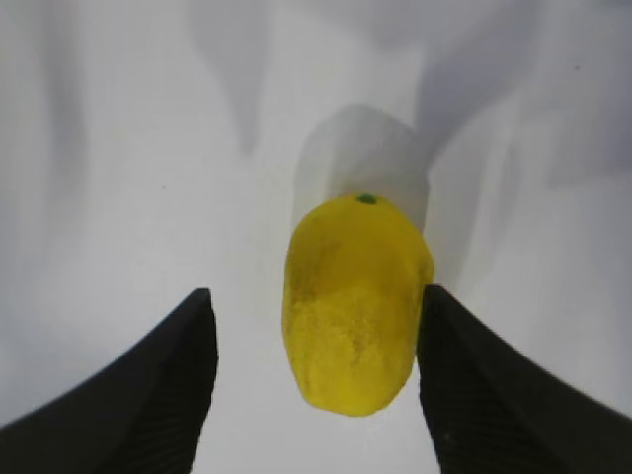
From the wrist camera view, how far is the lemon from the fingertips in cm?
1.8
